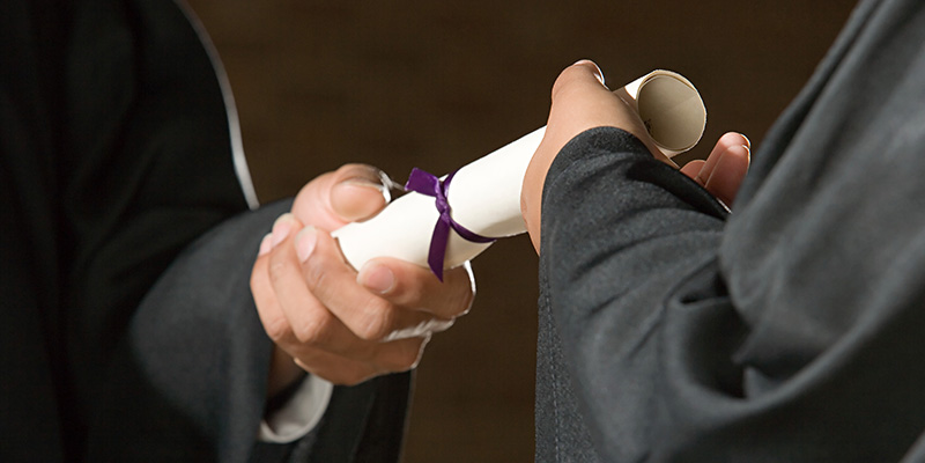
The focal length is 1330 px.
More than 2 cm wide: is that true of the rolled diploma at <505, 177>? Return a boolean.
True

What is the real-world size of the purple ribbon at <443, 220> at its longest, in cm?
7.7 cm or so.

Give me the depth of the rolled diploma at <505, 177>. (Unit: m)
The depth is 0.849 m.

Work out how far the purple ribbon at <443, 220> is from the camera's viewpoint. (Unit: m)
The depth is 0.919 m.

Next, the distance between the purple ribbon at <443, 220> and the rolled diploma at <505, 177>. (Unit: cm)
Close to 8.6 cm.

